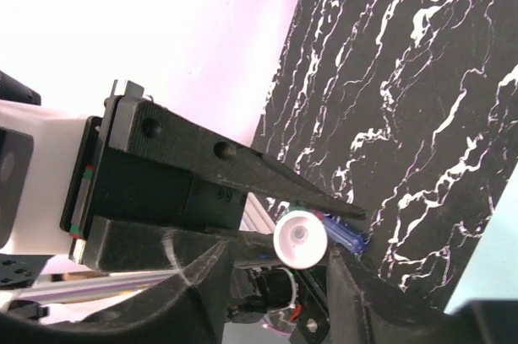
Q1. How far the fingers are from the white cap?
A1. 1.3 centimeters

